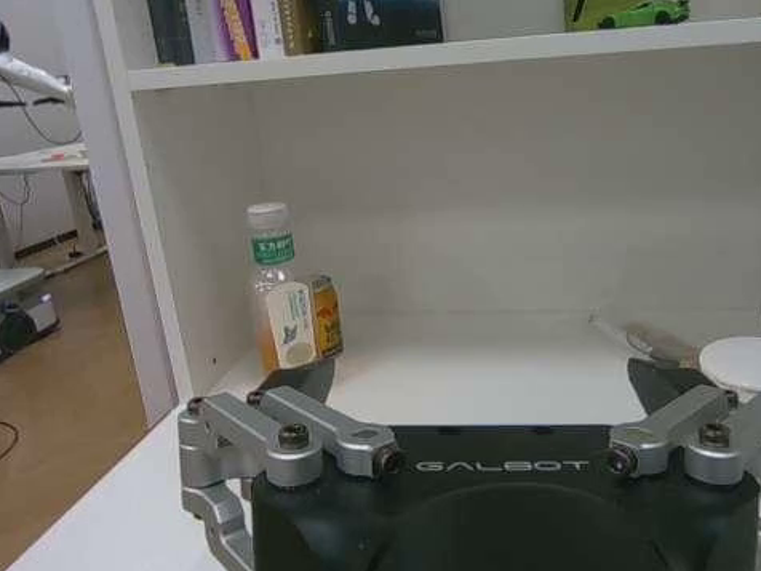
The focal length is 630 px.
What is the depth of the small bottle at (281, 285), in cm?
61.7
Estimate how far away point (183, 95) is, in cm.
64.3
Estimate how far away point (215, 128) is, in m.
0.70
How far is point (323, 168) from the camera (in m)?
0.80
